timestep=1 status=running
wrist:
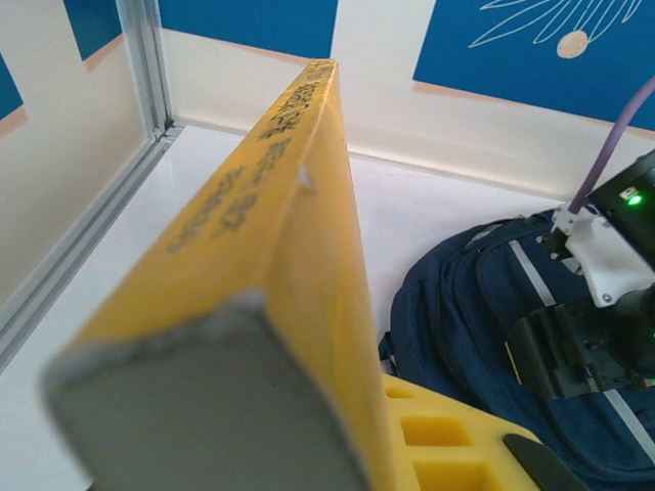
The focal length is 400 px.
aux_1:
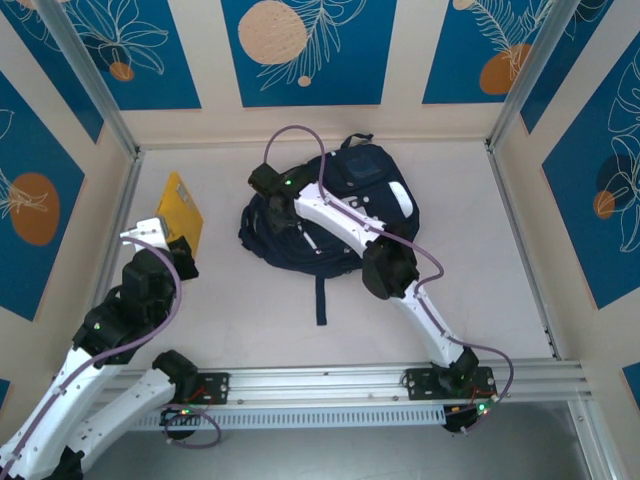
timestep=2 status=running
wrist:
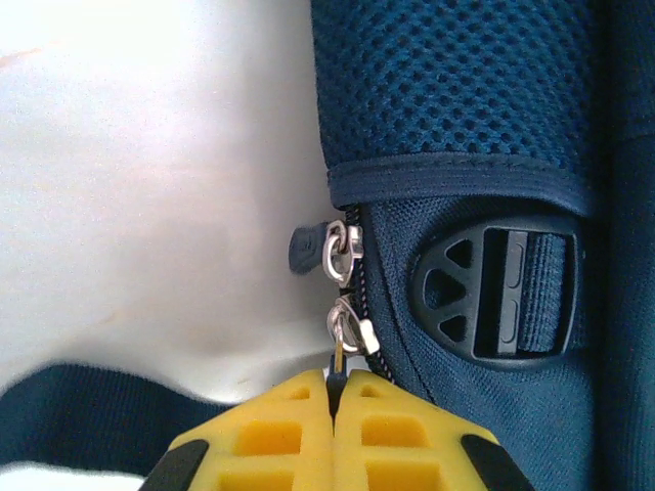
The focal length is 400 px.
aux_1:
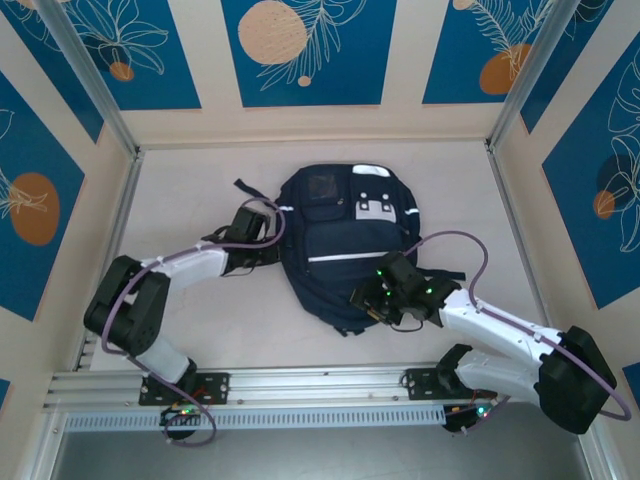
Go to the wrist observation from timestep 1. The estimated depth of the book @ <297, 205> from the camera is 5.4cm.
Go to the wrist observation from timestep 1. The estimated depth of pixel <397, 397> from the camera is 7.8cm.
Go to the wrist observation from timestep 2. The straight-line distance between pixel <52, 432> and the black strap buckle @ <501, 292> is 11.2cm.
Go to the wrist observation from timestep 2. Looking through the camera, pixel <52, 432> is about 9.9cm away.
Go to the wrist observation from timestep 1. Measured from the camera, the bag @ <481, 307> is 38.0cm away.
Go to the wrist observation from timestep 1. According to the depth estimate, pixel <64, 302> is 40.8cm from the camera.
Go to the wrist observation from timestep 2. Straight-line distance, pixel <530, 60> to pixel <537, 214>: 3.2cm.
